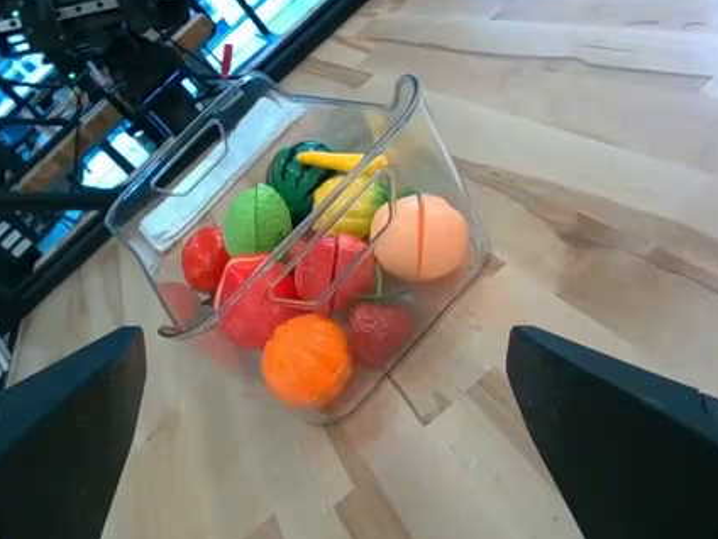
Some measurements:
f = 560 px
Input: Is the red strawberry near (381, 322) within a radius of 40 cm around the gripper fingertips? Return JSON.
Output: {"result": true}
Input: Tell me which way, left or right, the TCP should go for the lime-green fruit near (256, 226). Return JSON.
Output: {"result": "left"}
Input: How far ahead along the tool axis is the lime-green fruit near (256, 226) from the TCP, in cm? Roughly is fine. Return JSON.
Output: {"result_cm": 26}
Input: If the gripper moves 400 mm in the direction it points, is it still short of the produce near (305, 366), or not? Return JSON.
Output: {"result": false}
